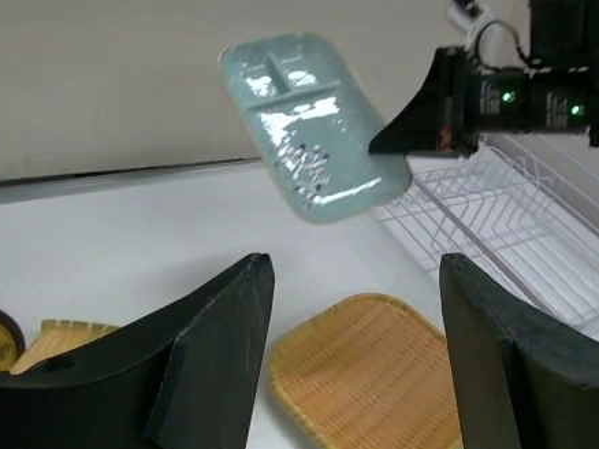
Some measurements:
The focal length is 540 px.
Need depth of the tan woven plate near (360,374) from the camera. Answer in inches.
21.4 inches
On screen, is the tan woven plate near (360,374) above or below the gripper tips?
below
